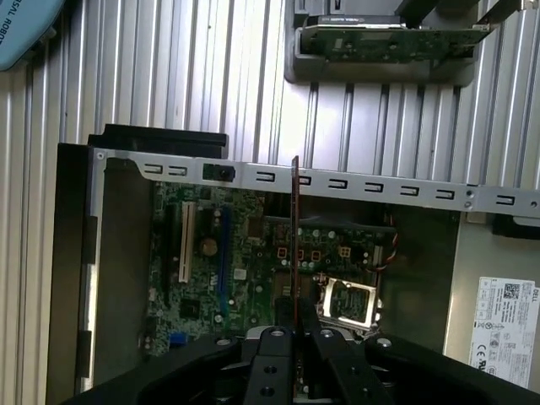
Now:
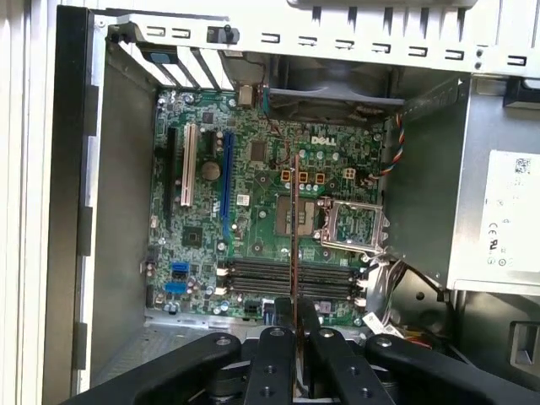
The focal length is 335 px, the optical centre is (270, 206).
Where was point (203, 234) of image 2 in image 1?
[201, 306]
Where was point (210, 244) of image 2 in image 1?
[207, 316]
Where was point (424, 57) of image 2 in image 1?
[416, 196]
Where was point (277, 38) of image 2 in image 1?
[272, 177]
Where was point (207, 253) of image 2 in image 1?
[204, 325]
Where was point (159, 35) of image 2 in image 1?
[156, 172]
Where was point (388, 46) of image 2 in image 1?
[381, 186]
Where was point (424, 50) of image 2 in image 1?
[416, 189]
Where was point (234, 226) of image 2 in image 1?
[230, 300]
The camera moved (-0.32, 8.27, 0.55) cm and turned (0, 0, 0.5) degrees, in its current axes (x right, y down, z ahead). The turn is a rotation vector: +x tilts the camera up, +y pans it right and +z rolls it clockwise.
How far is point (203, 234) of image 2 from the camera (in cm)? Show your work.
Same point in image 1: (201, 306)
Lens distortion: small
With the camera's turn undone = (201, 306) rotated by (0, 0, -0.5) degrees = (202, 307)
Shift in y = 307 − 234 = 73 px
Pixels from centre = 307 − 206 = 101 px
Depth = (focal length × move down − pixels from centre × move ahead) / shift = (335 × 8.27 − 101 × 0.55) / 73 = (2770.45 − 55.55) / 73 = 2714.9 / 73 = 37.2 cm
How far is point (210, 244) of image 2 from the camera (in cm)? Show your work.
Same point in image 1: (207, 316)
Lens distortion: small
With the camera's turn undone = (207, 316) rotated by (0, 0, -0.5) degrees = (208, 317)
Shift in y = 317 − 244 = 73 px
Pixels from centre = 317 − 206 = 111 px
Depth = (focal length × move down − pixels from centre × move ahead) / shift = (335 × 8.27 − 111 × 0.55) / 73 = (2770.45 − 61.05) / 73 = 2709.4 / 73 = 37.1 cm
